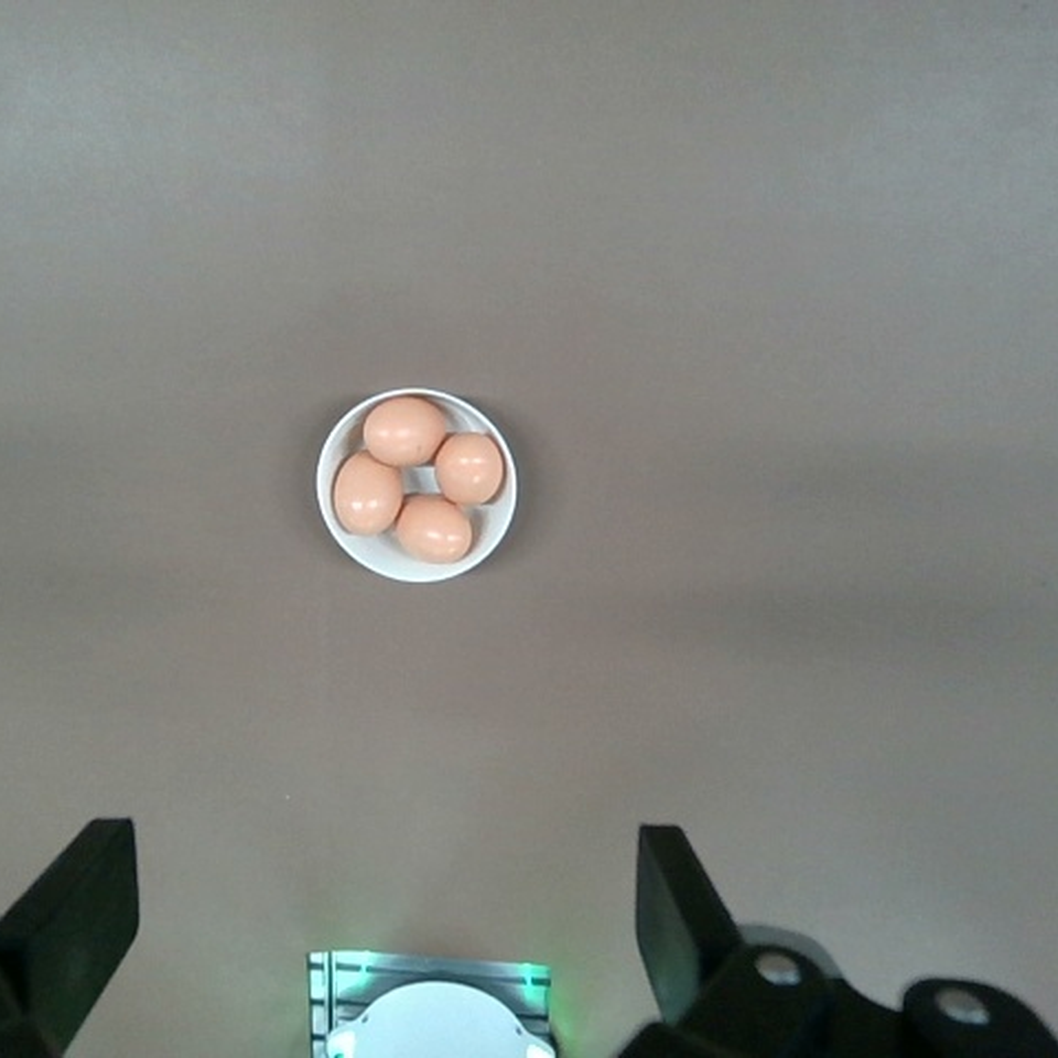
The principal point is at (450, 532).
1. With axes x right, y down, z forward, give the vector in cm that goes from the camera to the brown egg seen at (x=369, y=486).
(-4.9, -2.8, 51.3)
